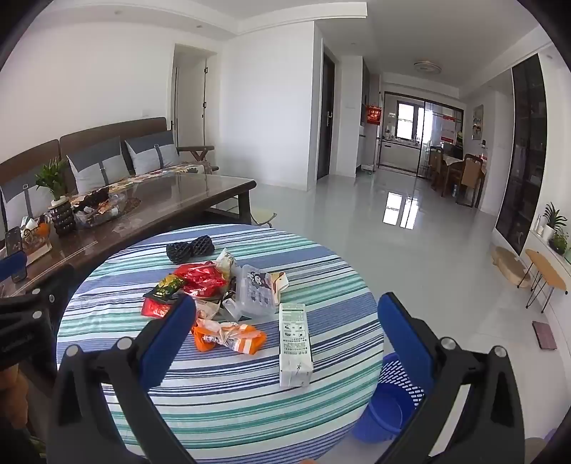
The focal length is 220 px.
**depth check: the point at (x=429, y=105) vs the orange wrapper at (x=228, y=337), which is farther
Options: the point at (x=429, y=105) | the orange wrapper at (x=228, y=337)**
the point at (x=429, y=105)

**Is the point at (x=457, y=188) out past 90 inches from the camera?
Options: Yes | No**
Yes

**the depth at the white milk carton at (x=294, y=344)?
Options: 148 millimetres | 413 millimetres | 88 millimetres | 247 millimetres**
247 millimetres

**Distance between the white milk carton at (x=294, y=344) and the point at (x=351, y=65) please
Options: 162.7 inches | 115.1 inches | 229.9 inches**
162.7 inches

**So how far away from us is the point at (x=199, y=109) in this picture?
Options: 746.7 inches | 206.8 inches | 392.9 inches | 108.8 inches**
108.8 inches

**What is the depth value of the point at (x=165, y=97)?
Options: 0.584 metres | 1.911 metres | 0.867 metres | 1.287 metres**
1.911 metres

